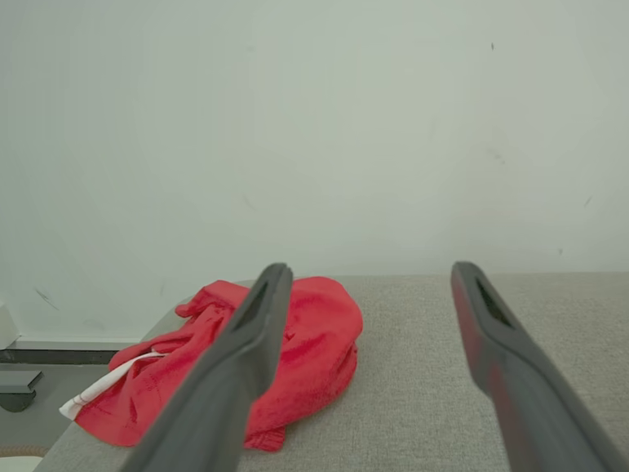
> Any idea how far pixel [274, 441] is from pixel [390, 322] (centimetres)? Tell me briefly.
Straight line: 14.8 centimetres.
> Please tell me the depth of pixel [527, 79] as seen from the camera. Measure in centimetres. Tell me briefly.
Roughly 55.7 centimetres from the viewpoint.
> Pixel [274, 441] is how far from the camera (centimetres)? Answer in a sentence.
It's roughly 25.7 centimetres from the lens.
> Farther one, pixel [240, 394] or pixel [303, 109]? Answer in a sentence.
My answer is pixel [303, 109].
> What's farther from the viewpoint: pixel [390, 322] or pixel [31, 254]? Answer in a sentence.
Pixel [31, 254] is the more distant one.
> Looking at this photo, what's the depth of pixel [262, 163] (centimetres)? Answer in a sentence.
I'd estimate 68.4 centimetres.
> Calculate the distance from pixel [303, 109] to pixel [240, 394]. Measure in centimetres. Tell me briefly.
roughly 60.2 centimetres
